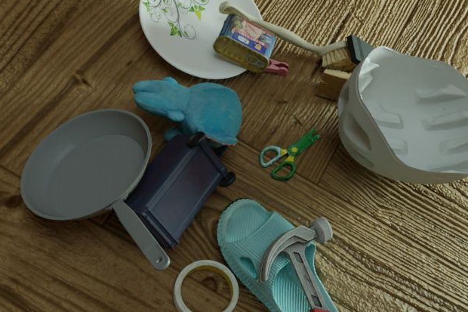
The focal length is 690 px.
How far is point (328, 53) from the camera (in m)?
1.221
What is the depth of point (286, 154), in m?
1.170
